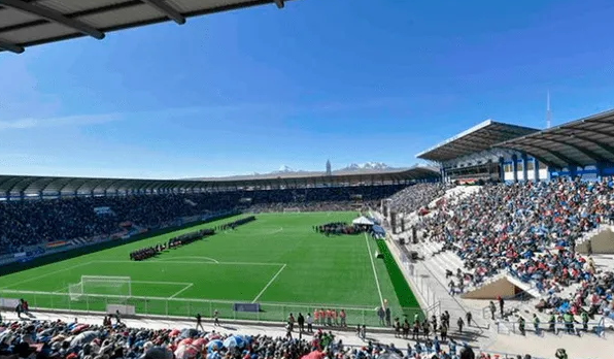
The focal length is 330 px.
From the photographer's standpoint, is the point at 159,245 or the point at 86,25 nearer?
the point at 86,25

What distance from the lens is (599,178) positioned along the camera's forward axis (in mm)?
29329

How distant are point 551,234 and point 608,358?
1160 centimetres

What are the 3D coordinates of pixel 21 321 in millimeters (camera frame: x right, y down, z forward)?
(-14486, 7190, 16786)

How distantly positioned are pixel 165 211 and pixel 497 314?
196 ft

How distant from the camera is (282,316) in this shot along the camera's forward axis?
16592 mm

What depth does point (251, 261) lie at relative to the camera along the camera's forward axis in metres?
29.5

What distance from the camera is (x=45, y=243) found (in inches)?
1549

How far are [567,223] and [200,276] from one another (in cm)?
2564

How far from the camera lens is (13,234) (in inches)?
1526

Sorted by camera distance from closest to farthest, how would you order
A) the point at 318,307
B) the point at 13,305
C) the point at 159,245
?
the point at 318,307, the point at 13,305, the point at 159,245

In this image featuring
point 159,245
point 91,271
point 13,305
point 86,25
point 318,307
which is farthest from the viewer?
point 159,245

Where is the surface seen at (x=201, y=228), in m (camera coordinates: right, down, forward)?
(-16.51, 7.69, 51.85)

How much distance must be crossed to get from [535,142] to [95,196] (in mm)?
62789

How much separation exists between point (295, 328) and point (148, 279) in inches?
562

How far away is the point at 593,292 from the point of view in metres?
14.6

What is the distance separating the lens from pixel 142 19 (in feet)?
22.2

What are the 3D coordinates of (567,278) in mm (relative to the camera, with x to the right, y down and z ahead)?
(13082, 4960, 16598)

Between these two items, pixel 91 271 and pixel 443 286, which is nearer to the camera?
pixel 443 286

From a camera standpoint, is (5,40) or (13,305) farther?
(13,305)

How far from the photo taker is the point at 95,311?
18152 millimetres

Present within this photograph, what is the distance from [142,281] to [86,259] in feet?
43.0

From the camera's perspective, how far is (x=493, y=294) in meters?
19.0
